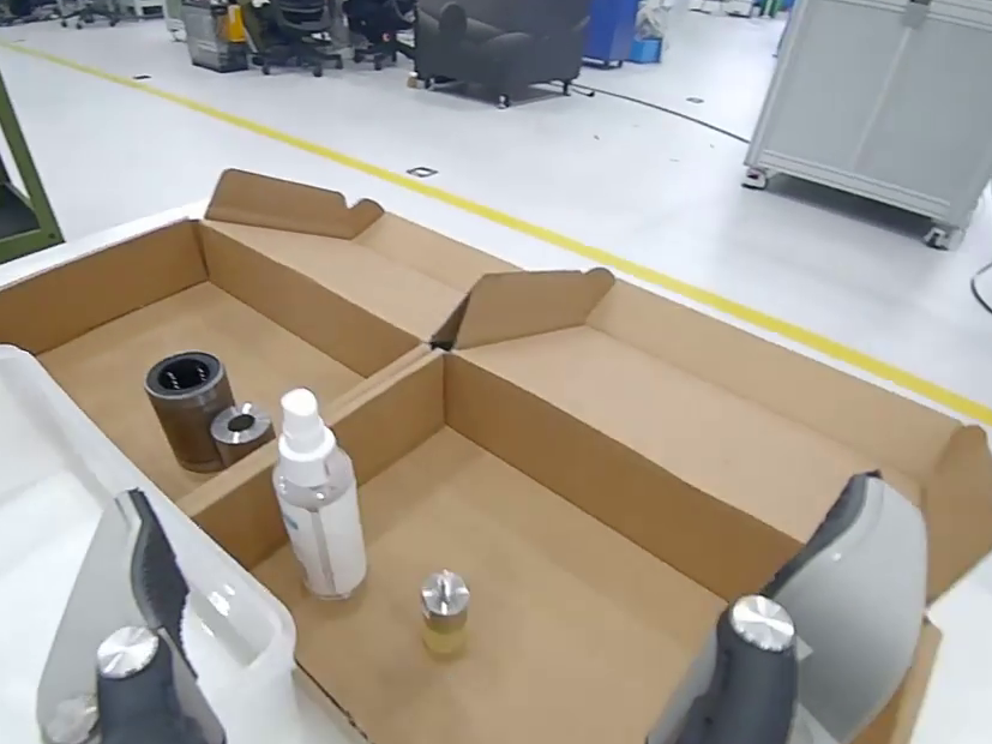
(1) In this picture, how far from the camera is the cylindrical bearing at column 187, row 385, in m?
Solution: I'd estimate 0.399 m.
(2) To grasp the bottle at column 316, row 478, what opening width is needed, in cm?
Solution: It measures about 3.7 cm.
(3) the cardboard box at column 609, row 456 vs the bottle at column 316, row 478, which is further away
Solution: That's the cardboard box.
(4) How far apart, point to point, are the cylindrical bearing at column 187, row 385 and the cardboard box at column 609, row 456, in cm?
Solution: Just about 29.0 cm.
